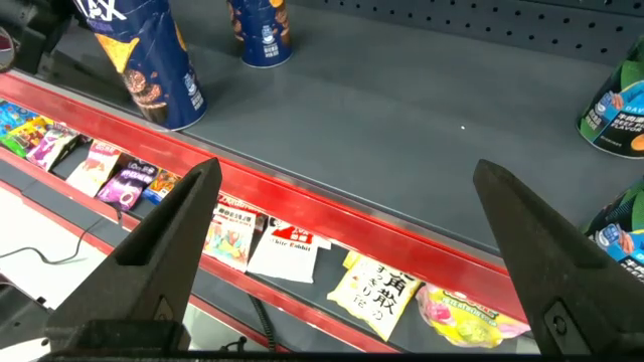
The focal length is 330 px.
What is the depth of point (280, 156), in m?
0.315
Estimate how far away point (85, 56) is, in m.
0.450
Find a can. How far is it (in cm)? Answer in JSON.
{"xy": [135, 29], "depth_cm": 25.0}
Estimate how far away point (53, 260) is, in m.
1.236
